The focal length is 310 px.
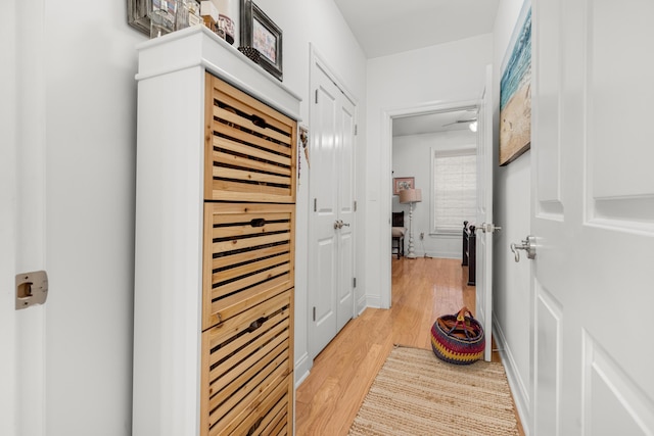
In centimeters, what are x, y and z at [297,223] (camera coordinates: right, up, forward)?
(-17, -3, 185)

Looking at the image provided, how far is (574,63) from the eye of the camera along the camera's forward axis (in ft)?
1.92

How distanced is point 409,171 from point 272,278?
607 cm

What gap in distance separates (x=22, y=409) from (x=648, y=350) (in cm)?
96

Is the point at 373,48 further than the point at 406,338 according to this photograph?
Yes

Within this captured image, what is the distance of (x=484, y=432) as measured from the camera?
1.46 m

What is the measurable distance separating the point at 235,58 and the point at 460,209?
20.6 ft

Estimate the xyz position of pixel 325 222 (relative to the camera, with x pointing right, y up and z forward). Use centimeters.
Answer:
(-1, -3, 230)

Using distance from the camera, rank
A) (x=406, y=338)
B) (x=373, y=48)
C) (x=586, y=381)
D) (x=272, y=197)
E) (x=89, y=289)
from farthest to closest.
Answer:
1. (x=373, y=48)
2. (x=406, y=338)
3. (x=272, y=197)
4. (x=89, y=289)
5. (x=586, y=381)

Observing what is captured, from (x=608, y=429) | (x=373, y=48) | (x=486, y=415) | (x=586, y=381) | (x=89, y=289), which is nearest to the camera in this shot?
(x=608, y=429)

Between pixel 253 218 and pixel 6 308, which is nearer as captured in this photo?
pixel 6 308

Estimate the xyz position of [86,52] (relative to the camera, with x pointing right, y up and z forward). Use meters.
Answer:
(-0.63, 0.44, 0.82)

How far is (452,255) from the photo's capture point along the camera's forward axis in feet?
21.0

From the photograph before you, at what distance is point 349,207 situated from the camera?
2854 mm

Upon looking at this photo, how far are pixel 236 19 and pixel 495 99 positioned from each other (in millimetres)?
2082

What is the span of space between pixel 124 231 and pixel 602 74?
114 centimetres

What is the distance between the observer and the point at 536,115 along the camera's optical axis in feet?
2.86

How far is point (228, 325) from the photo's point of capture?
2.99 ft

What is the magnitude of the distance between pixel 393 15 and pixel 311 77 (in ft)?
3.84

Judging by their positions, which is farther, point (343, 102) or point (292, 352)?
point (343, 102)

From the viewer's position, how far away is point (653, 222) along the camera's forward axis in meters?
0.37

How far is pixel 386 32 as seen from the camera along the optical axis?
2.86m

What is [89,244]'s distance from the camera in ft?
2.73
